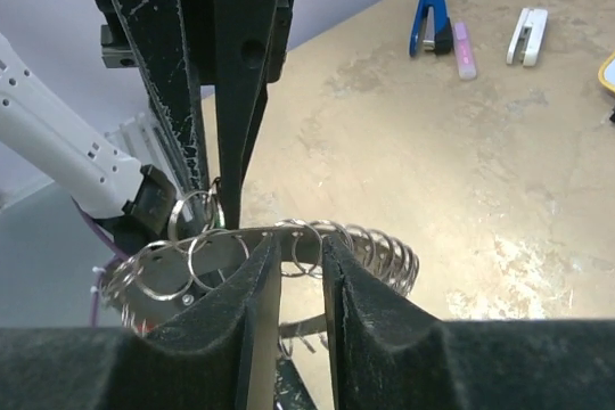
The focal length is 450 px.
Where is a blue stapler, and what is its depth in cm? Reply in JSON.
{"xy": [431, 9], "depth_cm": 73.3}
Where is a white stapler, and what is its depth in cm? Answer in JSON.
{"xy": [526, 39], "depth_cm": 64.6}
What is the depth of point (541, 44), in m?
0.66
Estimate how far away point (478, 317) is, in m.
0.47
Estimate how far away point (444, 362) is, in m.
0.04
